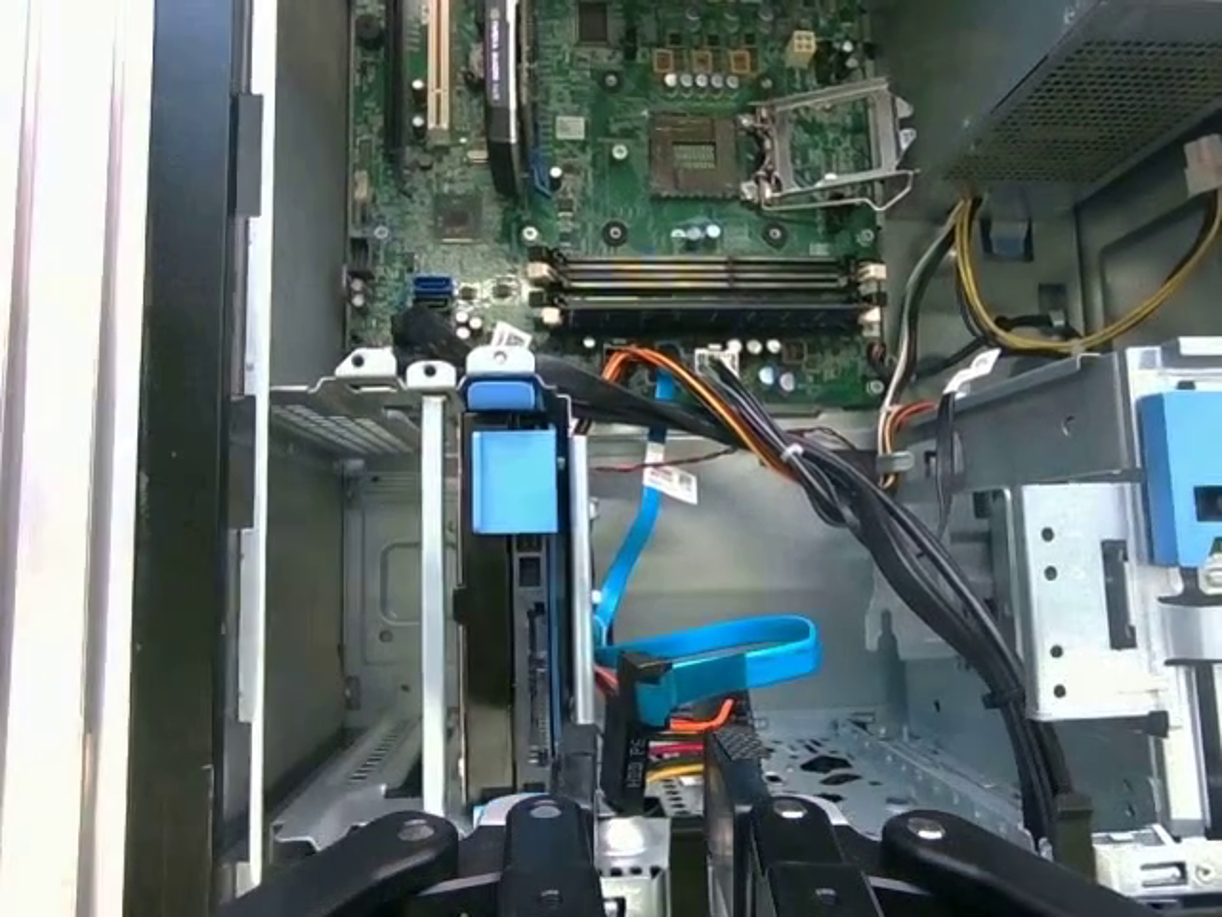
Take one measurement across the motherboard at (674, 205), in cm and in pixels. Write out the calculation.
Real size ≈ 24.1 cm
Edge pixels: (352, 205), (875, 205)
Size in pixels = 875 − 352 = 523 px
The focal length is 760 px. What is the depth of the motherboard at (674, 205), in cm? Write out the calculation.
Depth = focal length × real size / size in pixels = 760 × 24.1 / 523 = 35.0 cm
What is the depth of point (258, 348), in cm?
18.1
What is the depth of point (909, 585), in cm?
23.7
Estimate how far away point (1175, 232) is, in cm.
31.3
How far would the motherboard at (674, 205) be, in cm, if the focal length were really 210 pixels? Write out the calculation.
Depth = focal length × real size / size in pixels = 210 × 24.1 / 523 = 9.7 cm
